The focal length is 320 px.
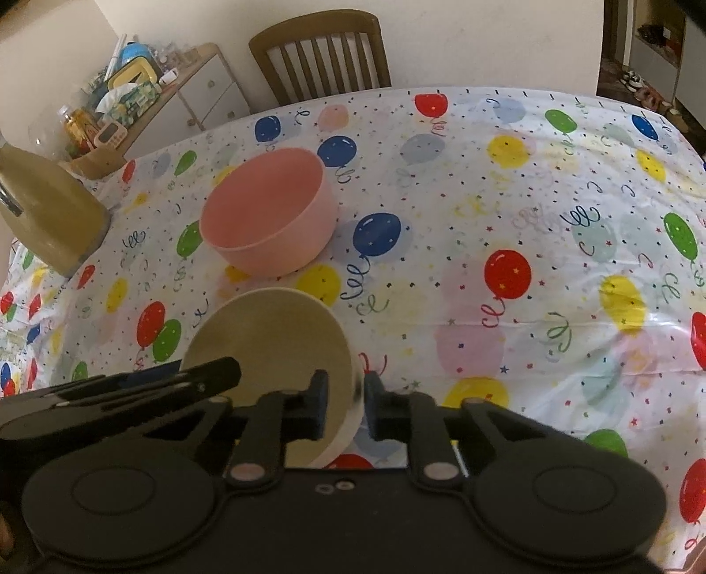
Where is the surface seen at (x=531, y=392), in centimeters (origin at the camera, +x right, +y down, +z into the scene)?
(11.5, 5.7, 17.5)

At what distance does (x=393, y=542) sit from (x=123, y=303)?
0.385 m

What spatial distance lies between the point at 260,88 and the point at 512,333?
1.176 metres

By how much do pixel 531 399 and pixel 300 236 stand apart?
190 mm

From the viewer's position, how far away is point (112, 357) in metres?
0.285

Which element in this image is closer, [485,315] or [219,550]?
[219,550]

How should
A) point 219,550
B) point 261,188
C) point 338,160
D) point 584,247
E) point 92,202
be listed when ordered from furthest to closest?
1. point 92,202
2. point 338,160
3. point 261,188
4. point 584,247
5. point 219,550

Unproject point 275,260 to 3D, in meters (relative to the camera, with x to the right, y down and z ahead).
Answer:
(-0.052, -0.030, 0.239)

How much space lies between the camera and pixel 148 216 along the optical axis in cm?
38.4

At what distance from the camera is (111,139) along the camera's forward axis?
21.17 inches

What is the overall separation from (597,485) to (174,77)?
1.131 metres

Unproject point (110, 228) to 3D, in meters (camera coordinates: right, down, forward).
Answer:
(-0.373, -0.114, 0.414)

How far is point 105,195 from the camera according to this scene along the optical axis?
1.558 feet

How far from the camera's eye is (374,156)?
31.0 cm

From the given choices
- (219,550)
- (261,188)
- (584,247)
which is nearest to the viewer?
(219,550)

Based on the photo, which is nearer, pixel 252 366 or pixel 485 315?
pixel 252 366

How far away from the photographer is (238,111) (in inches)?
38.01

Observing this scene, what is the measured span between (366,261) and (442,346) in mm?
89

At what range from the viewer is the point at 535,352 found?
185 mm

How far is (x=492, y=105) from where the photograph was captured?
1.000 ft

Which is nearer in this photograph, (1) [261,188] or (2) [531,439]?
(2) [531,439]

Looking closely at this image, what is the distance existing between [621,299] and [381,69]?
0.863 meters

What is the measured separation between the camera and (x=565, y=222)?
220mm
